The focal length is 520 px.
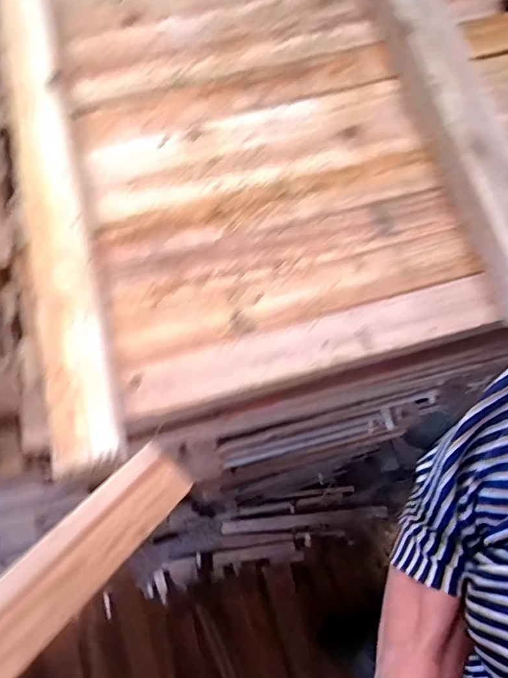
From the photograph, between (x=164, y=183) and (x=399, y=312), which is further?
(x=164, y=183)

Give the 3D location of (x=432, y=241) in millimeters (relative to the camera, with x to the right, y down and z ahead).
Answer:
(146, -78, 424)

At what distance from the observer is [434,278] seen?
414 mm

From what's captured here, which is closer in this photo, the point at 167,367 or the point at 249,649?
the point at 167,367

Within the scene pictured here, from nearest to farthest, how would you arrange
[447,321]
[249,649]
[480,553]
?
[480,553]
[447,321]
[249,649]

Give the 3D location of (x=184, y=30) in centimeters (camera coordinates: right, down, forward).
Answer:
(-6.5, -29.3, 52.2)

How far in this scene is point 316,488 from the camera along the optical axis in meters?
1.908

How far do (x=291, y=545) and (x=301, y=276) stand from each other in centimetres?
173.6

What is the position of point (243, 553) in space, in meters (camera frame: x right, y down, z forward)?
(-0.039, 0.825, 1.937)

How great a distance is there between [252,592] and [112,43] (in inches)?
41.23

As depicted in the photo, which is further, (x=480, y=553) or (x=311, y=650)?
(x=311, y=650)

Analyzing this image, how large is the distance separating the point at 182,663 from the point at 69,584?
0.861m

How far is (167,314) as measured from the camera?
1.363 ft

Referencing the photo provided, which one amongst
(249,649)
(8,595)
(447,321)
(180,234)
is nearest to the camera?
(8,595)

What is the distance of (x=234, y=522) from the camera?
6.299 feet

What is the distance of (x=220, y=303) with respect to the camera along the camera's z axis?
412 mm

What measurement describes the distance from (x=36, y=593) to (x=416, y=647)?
0.731ft

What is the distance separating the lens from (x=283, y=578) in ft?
3.842

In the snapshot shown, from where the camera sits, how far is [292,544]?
1929 mm

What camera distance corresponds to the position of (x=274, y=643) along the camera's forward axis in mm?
1086

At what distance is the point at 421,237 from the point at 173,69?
288 millimetres

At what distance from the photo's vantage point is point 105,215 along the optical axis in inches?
17.53

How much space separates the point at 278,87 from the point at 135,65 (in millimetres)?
139
